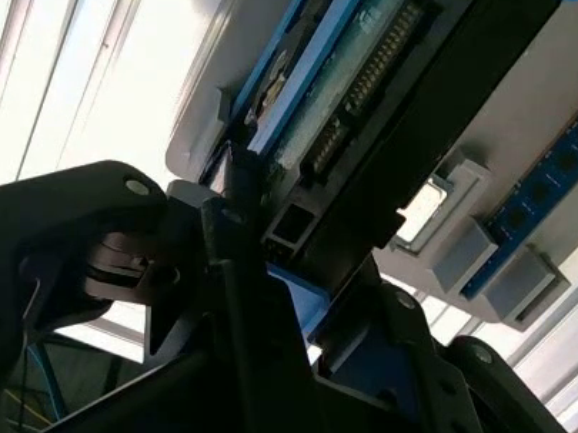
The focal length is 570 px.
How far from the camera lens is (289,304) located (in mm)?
99

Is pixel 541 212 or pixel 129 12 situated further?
pixel 541 212

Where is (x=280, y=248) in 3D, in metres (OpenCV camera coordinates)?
(-0.002, 0.007, 0.119)

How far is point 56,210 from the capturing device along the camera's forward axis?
0.09 meters

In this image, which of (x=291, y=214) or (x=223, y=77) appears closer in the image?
(x=291, y=214)

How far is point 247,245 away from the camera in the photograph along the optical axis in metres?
0.11

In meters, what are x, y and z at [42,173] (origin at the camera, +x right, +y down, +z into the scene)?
(-0.122, -0.022, 0.271)

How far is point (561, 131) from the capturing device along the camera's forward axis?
269 mm

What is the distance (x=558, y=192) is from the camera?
0.844 feet

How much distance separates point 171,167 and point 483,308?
0.608 ft

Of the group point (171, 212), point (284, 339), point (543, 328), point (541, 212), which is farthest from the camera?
point (543, 328)

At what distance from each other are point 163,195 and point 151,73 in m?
0.15

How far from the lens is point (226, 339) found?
86 millimetres

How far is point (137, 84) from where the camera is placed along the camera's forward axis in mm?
253

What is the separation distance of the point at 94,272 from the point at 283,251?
39mm

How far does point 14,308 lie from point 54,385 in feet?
4.08

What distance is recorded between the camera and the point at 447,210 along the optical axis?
27.5 cm

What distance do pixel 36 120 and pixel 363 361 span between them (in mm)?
207

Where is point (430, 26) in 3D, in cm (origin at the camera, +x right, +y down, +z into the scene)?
(2.5, -3.4, 10.5)

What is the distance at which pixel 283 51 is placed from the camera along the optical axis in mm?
199

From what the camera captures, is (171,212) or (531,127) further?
(531,127)

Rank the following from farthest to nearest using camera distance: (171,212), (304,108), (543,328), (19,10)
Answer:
1. (543,328)
2. (19,10)
3. (304,108)
4. (171,212)
